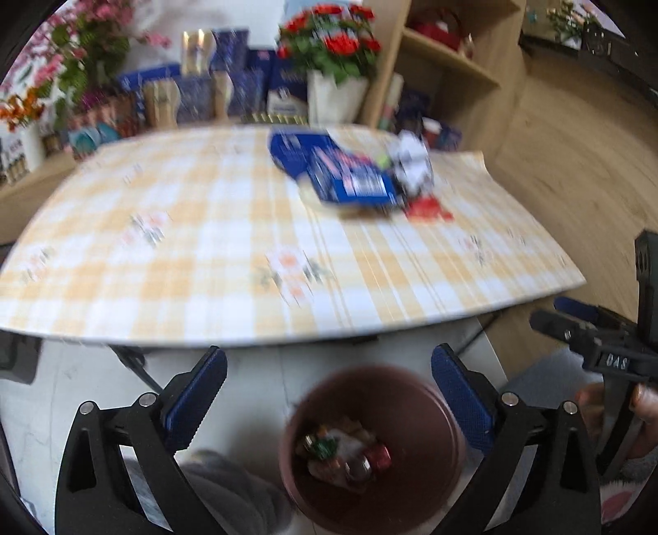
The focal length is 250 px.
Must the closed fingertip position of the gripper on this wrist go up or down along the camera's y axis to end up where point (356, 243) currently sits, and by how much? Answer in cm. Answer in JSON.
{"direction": "up", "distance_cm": 6.8}

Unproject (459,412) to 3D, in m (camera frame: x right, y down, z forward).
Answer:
(0.050, 0.052, 0.075)

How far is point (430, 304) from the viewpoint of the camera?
0.780 ft

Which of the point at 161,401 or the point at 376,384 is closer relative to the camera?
the point at 161,401

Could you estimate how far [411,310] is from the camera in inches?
8.96

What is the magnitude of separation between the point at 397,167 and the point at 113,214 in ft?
1.265

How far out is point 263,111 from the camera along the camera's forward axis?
72.8 centimetres

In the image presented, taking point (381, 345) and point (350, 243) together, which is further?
point (381, 345)

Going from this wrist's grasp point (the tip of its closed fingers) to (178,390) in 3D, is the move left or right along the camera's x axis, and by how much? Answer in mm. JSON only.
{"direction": "left", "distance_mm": 51}

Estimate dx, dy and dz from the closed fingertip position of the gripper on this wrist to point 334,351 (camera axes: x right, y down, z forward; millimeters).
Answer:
(22, 194, 591)

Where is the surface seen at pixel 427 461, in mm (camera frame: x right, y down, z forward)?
(167, 313, 312)

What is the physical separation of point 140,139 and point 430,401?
82.7cm

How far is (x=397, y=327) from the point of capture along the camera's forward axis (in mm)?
215

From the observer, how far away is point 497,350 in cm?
78.7

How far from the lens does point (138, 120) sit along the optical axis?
55.5 cm

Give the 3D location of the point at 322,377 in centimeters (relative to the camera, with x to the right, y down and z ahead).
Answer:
(-1.4, 28.8, 65.8)

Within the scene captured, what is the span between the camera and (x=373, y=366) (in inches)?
13.79

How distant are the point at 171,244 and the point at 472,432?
28.1 centimetres

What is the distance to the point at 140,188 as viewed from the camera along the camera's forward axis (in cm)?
28.8

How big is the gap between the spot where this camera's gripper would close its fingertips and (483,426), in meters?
0.089

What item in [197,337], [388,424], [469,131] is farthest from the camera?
[469,131]

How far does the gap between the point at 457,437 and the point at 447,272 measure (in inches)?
9.73

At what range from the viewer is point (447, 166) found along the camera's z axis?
0.615 metres

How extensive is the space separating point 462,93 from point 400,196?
32.49 inches

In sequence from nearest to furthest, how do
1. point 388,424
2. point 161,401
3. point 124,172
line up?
point 161,401, point 124,172, point 388,424

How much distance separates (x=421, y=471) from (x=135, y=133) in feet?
3.703

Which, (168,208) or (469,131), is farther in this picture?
(469,131)
